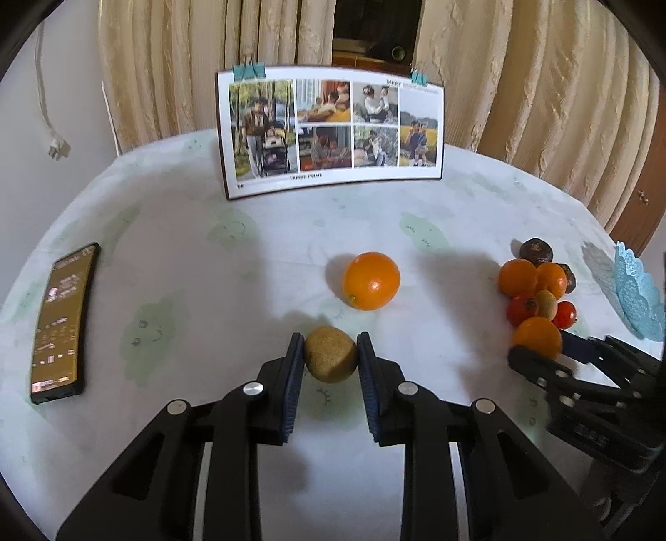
If both were equally far from the lens, would the photo collage board at (301, 126) block less of the view behind it than the orange at (371, 282)? no
Two boxes are each made to snugly fit one item, the orange at (371, 282) or the photo collage board at (301, 126). Which box is made for the photo collage board at (301, 126), the smaller box or the bigger box? the bigger box
